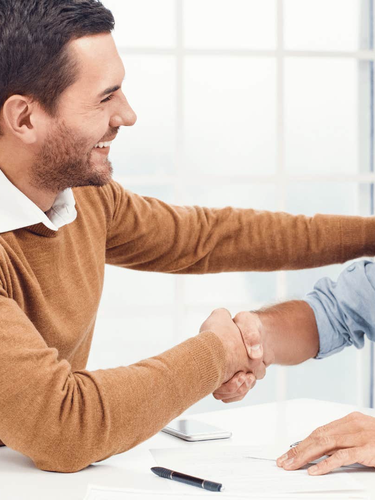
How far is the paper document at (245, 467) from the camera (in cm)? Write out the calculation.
Edges: (158, 466), (347, 475)
True size across the view: about 21.5 cm
Size in pixels = sqrt((347 - 158)^2 + (475 - 466)^2) = 189 px
Focal length: about 1980 px
Distance = focal length * true size / size in pixels = 1980 * 21.5 / 189 = 225.2 cm
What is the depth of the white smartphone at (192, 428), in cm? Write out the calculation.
Edges: (166, 425), (229, 438)
True size across the view: about 7.8 cm
Size in pixels = sqrt((229 - 166)^2 + (438 - 425)^2) = 64 px
Distance = focal length * true size / size in pixels = 1980 * 7.8 / 64 = 241.3 cm
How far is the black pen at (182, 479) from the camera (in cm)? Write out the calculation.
Edges: (150, 469), (221, 488)
True size across the view: about 8.3 cm
Size in pixels = sqrt((221 - 150)^2 + (488 - 469)^2) = 73 px
Distance = focal length * true size / size in pixels = 1980 * 8.3 / 73 = 225.1 cm
